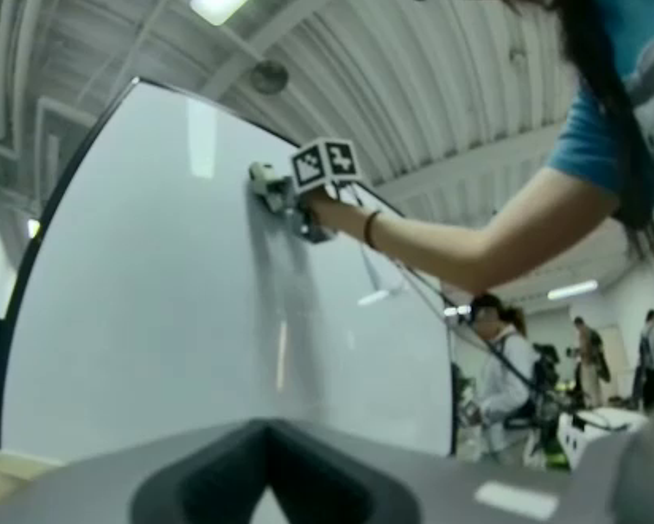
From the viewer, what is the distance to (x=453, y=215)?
9.494 feet

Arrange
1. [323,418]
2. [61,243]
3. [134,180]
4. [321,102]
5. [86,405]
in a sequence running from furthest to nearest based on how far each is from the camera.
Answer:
1. [321,102]
2. [323,418]
3. [134,180]
4. [61,243]
5. [86,405]

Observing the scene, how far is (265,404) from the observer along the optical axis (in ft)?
1.07

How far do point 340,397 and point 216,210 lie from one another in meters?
0.43

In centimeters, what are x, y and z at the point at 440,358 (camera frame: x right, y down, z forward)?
(41.6, 32.4, 80.9)

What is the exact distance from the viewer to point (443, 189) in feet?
8.22

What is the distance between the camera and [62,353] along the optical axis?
0.16m

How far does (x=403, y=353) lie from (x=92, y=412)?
0.69 m

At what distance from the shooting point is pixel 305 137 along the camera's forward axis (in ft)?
6.22

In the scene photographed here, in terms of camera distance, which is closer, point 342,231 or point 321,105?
point 342,231

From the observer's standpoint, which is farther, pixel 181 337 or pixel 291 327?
pixel 291 327

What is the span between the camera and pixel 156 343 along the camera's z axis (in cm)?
25.1

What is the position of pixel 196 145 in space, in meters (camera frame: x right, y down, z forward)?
(-0.248, -0.246, 0.420)

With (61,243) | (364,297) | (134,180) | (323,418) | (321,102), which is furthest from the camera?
(321,102)

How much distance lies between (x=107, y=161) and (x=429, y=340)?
0.96 m

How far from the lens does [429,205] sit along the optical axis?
2739 millimetres

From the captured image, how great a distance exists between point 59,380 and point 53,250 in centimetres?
17.8

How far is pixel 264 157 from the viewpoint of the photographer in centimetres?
53.7

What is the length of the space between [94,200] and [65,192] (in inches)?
1.96

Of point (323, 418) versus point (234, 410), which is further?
point (323, 418)

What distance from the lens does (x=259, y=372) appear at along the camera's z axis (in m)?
0.34

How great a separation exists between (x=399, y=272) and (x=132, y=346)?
714mm

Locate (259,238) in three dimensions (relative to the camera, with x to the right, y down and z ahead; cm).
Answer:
(-12.4, -4.5, 43.9)
